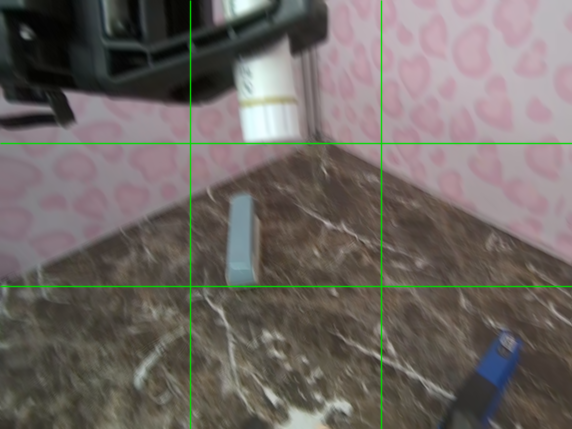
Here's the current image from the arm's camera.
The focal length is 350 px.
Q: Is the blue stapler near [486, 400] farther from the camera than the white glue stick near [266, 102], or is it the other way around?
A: blue stapler
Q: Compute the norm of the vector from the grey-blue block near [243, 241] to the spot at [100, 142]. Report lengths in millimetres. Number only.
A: 344
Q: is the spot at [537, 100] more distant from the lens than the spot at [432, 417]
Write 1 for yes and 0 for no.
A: 1
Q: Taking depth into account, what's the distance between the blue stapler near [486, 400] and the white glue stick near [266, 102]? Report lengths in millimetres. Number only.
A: 319
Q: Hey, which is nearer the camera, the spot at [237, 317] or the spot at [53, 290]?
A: spot at [237, 317]
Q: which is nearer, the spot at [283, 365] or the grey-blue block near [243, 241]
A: spot at [283, 365]
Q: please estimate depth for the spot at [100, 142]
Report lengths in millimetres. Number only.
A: 687
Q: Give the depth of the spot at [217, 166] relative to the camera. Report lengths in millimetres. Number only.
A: 831
